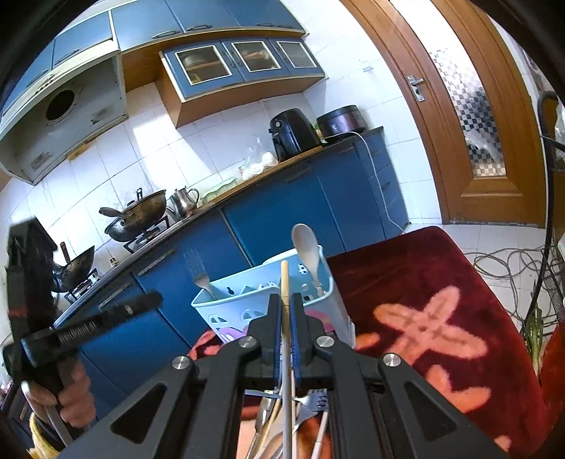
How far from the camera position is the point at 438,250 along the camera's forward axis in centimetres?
33.4

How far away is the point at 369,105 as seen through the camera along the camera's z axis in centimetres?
119.3

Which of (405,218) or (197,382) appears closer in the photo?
(197,382)

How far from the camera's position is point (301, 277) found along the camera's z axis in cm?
28.7

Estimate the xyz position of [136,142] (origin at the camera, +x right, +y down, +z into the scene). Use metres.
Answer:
(-0.836, -0.581, 0.919)

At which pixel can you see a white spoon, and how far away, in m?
(304,243), 0.259 m

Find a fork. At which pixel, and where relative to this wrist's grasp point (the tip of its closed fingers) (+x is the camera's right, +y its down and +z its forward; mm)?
(200, 276), offset (-128, 11, 184)

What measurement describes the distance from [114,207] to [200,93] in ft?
2.443

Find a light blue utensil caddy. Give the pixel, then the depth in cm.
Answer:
(229, 311), 25.6 cm

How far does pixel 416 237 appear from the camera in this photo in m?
0.406

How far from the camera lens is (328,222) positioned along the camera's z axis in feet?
3.317

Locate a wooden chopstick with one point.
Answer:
(284,279)

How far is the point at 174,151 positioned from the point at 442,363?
1.372 metres

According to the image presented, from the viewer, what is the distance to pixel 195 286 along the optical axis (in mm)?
694

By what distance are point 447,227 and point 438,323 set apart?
4.568 ft

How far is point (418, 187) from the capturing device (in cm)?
128.5

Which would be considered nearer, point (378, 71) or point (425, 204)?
point (378, 71)

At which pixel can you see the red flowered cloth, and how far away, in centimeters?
(424, 282), 29.1 centimeters

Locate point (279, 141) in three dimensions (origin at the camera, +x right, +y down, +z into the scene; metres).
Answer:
(-0.022, -0.597, 1.142)

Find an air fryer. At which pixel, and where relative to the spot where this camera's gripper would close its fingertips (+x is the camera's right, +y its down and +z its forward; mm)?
(293, 131), offset (56, -666, 950)

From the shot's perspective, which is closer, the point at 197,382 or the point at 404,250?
the point at 197,382

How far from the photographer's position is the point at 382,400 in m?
0.054

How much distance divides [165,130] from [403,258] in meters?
1.317
